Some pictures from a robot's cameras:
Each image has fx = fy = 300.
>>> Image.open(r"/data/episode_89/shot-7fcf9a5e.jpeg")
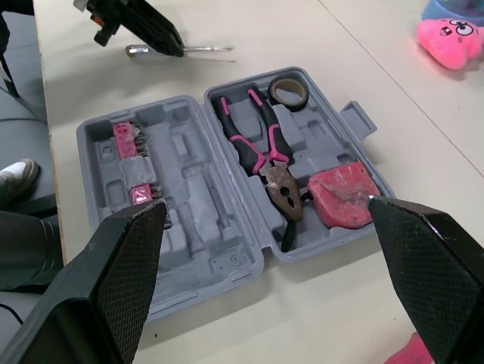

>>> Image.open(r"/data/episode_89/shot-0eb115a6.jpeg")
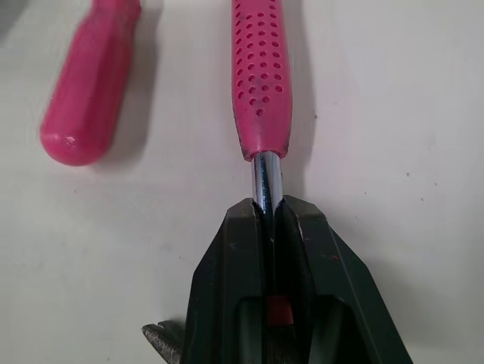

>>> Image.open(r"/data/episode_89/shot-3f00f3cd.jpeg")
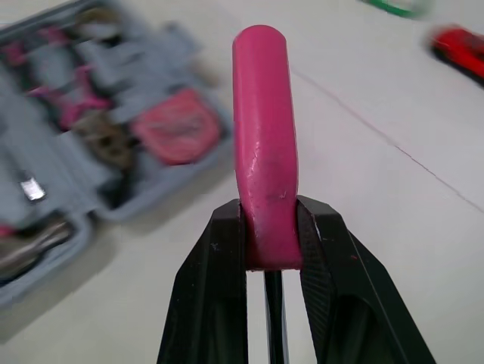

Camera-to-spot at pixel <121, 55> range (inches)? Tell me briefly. Roughly 10 in.
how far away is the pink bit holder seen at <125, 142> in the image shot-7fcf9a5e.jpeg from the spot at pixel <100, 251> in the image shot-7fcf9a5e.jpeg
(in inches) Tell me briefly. Looks like 10 in.
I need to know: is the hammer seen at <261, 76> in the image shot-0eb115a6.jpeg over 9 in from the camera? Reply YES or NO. NO
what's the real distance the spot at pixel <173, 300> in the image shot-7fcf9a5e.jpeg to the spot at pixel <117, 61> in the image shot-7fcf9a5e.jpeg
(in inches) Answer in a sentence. I'd say 12 in.
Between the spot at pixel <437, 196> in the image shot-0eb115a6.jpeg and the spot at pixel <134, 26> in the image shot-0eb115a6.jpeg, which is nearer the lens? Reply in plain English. Should be the spot at pixel <437, 196> in the image shot-0eb115a6.jpeg.
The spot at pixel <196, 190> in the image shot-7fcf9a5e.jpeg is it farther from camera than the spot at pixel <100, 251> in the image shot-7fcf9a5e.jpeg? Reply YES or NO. YES
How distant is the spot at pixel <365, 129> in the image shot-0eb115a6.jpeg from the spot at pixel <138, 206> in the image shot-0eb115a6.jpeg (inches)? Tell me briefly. Somewhere around 3 in.
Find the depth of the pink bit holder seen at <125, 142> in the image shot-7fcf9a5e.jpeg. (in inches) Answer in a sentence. The camera is 11 in from the pink bit holder seen at <125, 142> in the image shot-7fcf9a5e.jpeg.
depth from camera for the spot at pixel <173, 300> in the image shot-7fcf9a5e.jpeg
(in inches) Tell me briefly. Around 8 in.
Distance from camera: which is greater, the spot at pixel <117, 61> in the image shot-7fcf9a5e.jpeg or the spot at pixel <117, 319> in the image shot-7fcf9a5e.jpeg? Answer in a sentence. It would be the spot at pixel <117, 61> in the image shot-7fcf9a5e.jpeg.
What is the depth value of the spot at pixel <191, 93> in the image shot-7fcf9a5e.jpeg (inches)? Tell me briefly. Somewhere near 13 in.
